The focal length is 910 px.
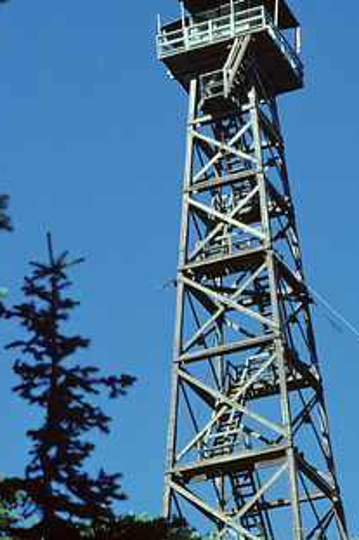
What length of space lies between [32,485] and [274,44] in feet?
66.4

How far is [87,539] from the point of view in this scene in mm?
6615

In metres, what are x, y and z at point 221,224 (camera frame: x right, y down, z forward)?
(1.07, -1.16, 23.23)

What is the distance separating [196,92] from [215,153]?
2061mm

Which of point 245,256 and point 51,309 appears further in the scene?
point 245,256

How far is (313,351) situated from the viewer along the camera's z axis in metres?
22.3

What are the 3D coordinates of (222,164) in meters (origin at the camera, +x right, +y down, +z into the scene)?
(1.19, -2.90, 24.81)

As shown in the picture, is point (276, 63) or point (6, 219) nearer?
point (6, 219)

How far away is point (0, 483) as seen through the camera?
6.66 metres

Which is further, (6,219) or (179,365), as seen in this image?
(179,365)

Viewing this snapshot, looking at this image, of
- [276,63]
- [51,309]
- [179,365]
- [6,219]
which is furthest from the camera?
[276,63]

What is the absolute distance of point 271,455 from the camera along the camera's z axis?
19.6m

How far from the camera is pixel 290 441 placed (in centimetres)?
1910

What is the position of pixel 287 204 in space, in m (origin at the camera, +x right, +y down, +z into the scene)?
(2.83, -1.74, 23.75)

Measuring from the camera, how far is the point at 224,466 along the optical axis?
65.2 feet

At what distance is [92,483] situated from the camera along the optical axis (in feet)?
22.3

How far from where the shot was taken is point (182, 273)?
73.9ft

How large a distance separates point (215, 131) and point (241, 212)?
3.00 meters

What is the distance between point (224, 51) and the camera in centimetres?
2546

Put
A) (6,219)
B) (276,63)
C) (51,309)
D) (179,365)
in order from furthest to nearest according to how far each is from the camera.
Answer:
1. (276,63)
2. (179,365)
3. (51,309)
4. (6,219)

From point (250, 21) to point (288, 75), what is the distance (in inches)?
79.4

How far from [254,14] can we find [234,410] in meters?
11.8

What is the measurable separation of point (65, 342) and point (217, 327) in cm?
1556
